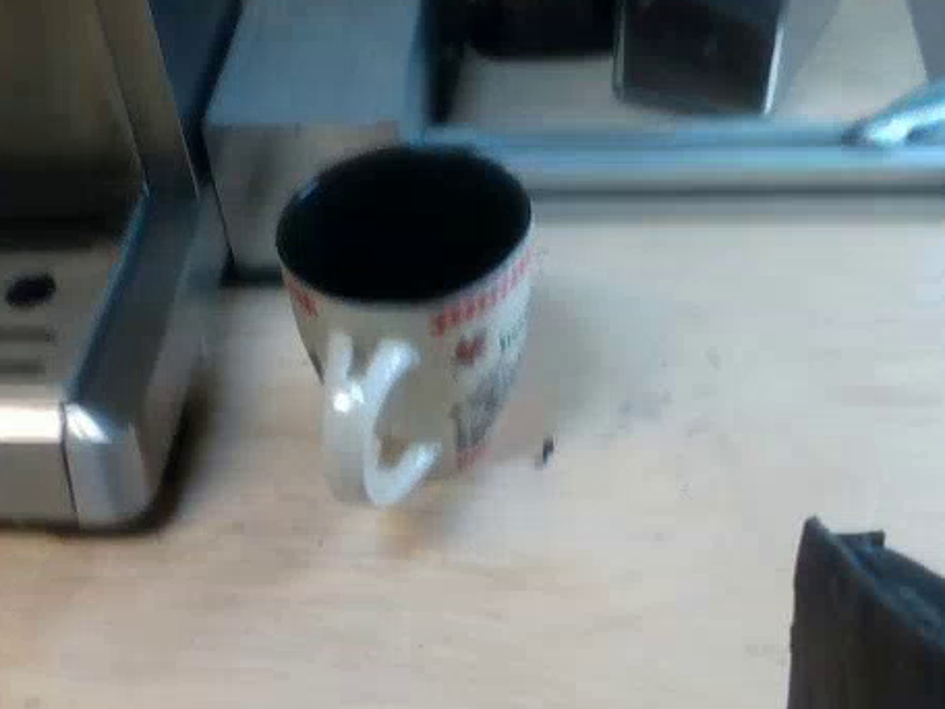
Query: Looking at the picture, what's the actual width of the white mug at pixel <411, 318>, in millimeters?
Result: About 73 mm.
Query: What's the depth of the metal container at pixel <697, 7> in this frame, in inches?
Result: 22.6 in, roughly.
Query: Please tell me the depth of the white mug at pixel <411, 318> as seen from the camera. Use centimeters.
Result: The white mug at pixel <411, 318> sits about 37.5 cm away.
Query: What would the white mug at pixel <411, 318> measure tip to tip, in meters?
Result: Somewhere around 0.114 m.
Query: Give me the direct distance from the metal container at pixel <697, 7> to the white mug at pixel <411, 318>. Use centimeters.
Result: roughly 28.6 cm
